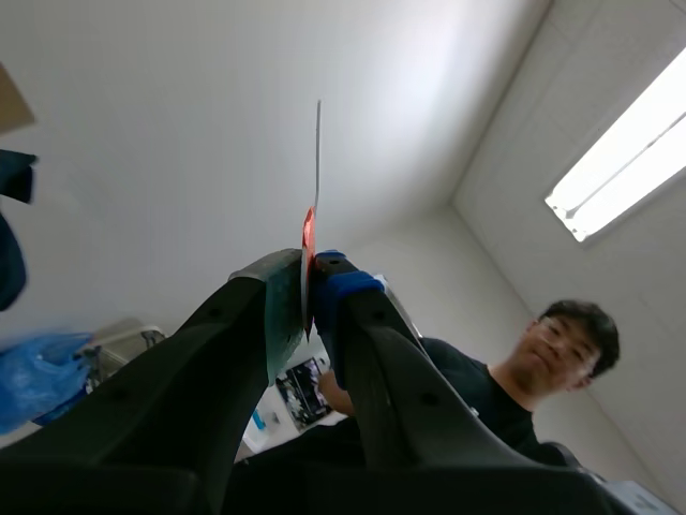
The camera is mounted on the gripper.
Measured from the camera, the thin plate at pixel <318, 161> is 159.2 cm away.
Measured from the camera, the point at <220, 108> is 117.2 cm away.
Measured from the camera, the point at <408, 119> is 165.0 cm away.
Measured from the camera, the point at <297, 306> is 11.6 cm away.
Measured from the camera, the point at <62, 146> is 103.8 cm away.
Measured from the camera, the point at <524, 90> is 172.0 cm away.
